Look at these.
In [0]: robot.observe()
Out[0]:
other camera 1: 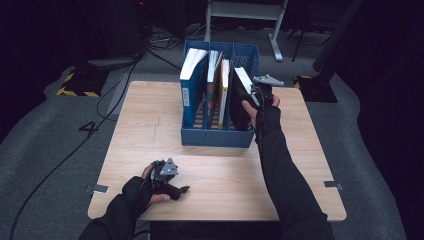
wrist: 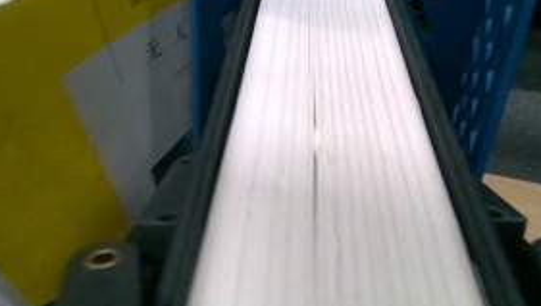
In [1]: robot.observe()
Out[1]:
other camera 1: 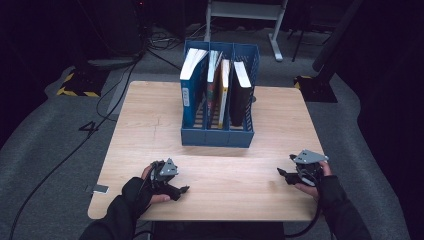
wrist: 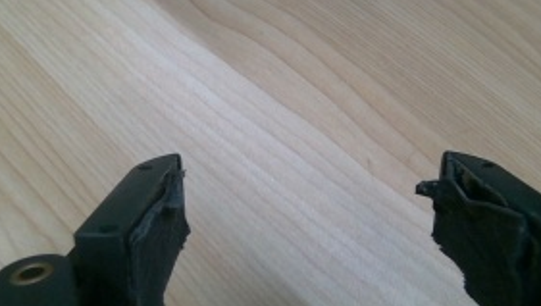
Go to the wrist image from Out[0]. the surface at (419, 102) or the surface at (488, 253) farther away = The surface at (419, 102).
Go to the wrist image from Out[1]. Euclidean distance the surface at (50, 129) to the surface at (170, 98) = 43 millimetres.
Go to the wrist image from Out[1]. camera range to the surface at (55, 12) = 172 millimetres.
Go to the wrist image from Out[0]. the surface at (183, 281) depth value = 64 millimetres.
